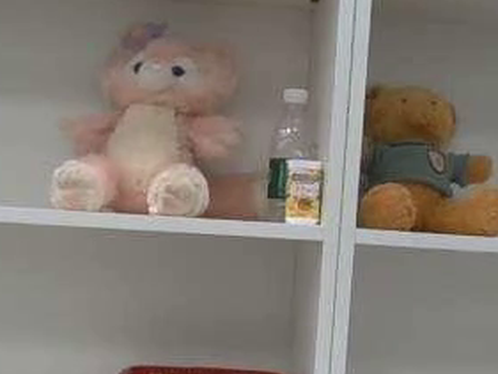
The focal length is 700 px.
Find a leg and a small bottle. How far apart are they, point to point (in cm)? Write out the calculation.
Leg: pixel (85, 181), depth ≈ 84.6 cm
Small bottle: pixel (289, 146), depth ≈ 91.9 cm
Gap in the image plane ≈ 25.9 cm
Depth gap = 91.9 - 84.6 = 7.3 cm
Straight-line distance = sqrt(gap in the image plane^2 + depth gap^2) = sqrt(25.9^2 + 7.3^2) = 26.9 cm
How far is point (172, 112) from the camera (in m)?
0.938
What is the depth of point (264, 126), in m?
1.054
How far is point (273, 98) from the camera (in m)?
1.052
